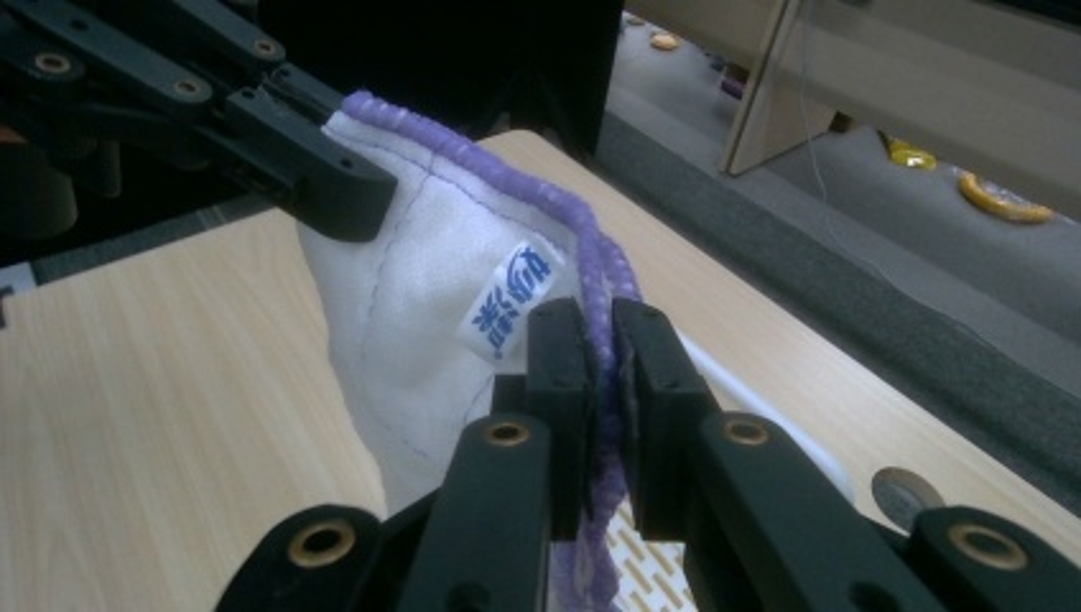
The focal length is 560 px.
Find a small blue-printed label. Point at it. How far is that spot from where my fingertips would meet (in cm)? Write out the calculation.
Where the fingertips would meet: at (583, 338), depth ≈ 11.2 cm
Small blue-printed label: at (526, 274), depth ≈ 10.0 cm
Ahead = object depth − fingertip depth = 10.0 − 11.2 = -1.2 cm
Right of the fingertips ≈ -1.1 cm
Down from the fingertips ≈ -1.2 cm
Distance = √(ahead² + right² + down²) = √((-1.2)² + (-1.1)² + (-1.2)²) = 2.0 cm
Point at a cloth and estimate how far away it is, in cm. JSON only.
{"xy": [485, 230], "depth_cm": 10.8}
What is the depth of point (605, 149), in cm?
184.2
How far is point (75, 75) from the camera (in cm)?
10.8
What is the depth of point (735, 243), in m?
1.54
